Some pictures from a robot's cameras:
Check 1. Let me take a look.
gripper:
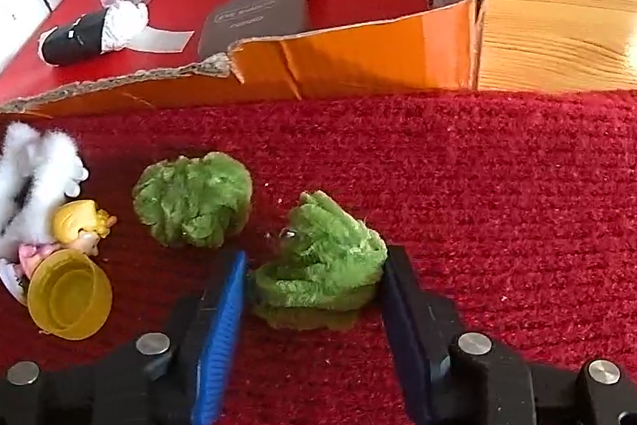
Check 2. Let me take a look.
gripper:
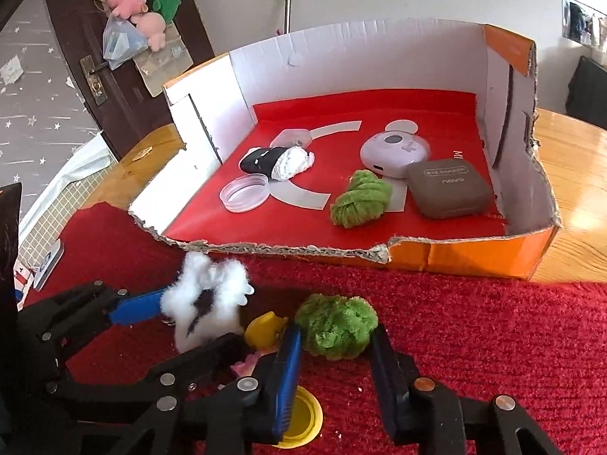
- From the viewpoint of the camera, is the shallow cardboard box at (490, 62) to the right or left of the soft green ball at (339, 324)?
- right
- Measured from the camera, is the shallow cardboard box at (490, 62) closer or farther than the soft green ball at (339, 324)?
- farther
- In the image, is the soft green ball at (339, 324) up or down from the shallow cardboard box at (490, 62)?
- down
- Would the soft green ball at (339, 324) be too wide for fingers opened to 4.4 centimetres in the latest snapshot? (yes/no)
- no
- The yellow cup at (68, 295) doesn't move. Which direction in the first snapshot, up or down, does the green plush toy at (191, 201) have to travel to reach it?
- down
